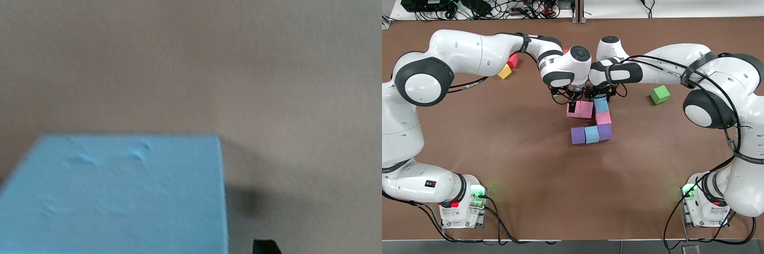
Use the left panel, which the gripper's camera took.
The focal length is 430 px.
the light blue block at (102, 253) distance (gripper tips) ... 0.072 m
